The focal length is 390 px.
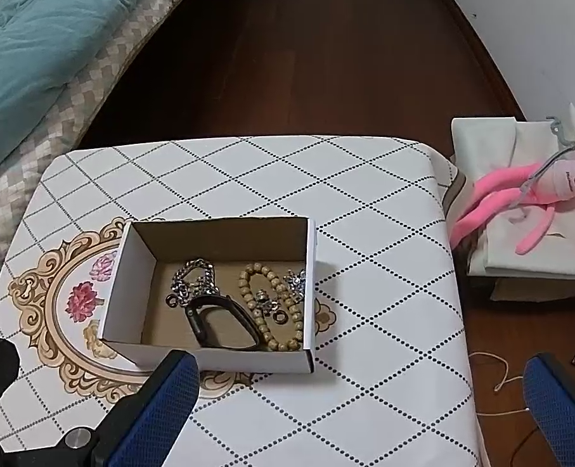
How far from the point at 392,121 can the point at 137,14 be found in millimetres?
808

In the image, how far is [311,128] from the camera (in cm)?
115.2

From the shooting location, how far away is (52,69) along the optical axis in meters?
0.54

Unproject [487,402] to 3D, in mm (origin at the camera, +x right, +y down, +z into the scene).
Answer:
(387, 341, 654)

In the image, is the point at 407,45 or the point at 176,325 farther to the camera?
the point at 407,45

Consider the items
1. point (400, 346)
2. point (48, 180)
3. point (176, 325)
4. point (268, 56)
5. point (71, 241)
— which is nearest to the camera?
point (400, 346)

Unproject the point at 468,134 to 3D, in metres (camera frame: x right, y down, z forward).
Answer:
(0.405, -0.231, 0.805)

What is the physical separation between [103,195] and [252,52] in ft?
3.83

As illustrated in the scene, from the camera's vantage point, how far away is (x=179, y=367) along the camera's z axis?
99 millimetres

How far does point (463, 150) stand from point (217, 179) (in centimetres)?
58.6

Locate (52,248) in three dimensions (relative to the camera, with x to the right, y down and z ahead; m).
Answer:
(-0.303, 0.017, 0.435)

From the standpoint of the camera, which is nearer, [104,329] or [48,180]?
[104,329]

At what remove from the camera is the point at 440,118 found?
1148 millimetres

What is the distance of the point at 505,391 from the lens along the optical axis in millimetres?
657

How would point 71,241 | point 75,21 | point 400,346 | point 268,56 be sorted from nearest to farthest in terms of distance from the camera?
1. point 400,346
2. point 71,241
3. point 75,21
4. point 268,56

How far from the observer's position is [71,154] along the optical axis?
1.745 ft

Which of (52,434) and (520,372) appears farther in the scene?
(520,372)

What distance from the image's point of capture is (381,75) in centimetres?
128.6

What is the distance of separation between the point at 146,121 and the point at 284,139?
0.94 m

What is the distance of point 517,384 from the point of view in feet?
2.17

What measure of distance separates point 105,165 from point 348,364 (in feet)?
1.36

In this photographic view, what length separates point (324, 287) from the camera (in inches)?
14.64

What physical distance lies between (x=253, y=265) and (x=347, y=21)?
154.3 cm
